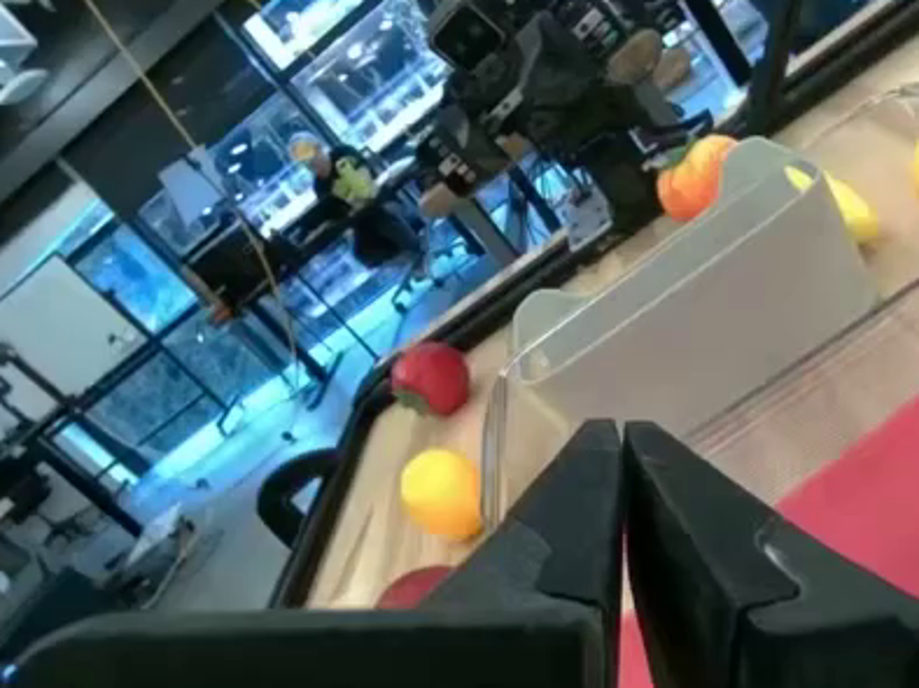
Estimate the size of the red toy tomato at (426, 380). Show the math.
Physical size ≈ 6.5 cm
Opposite edges: (393, 380), (467, 380)
Size in pixels = 467 - 393 = 74 px
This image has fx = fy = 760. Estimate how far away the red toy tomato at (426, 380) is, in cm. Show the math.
Distance from the camera = focal length · physical size / size in pixels = 760 · 6.5 / 74 = 66.8 cm
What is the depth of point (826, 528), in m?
0.235
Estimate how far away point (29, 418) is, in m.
3.755
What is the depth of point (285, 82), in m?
3.911
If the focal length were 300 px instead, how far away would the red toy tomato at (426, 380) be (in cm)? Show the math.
Distance from the camera = focal length · physical size / size in pixels = 300 · 6.5 / 74 = 26.4 cm
